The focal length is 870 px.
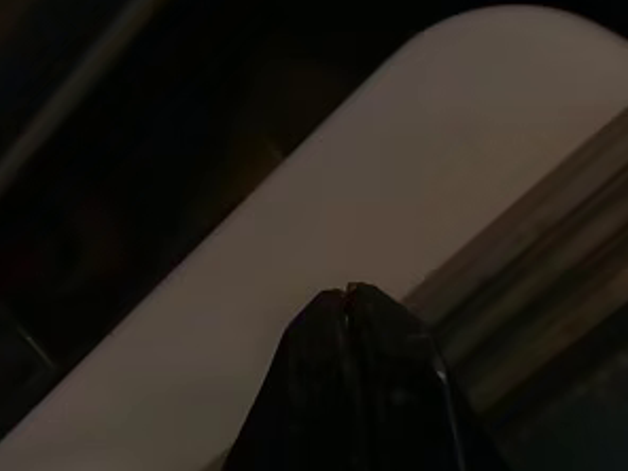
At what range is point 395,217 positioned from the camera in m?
0.11

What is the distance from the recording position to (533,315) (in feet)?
0.32

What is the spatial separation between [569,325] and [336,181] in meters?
0.04

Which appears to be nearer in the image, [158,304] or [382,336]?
[382,336]

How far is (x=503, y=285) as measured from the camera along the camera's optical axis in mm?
99

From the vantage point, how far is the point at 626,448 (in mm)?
96

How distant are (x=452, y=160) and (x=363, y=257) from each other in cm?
1.7

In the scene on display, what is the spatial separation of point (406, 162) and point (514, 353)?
29 mm

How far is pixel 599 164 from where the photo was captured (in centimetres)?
9.5

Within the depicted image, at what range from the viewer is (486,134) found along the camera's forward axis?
10.9 centimetres

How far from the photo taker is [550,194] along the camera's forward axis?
97 mm

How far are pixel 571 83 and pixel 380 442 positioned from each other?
0.05 m

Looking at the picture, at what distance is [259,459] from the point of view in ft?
0.26

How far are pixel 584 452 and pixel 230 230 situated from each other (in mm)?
56

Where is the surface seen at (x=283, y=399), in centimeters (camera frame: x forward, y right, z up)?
(8.3, -0.3, -1.6)

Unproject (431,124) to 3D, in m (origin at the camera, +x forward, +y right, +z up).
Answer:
(0.112, 0.015, 0.014)

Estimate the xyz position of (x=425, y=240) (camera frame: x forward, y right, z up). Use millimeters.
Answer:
(110, 14, -1)

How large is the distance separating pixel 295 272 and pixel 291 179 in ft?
0.04

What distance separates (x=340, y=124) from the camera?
4.68 inches
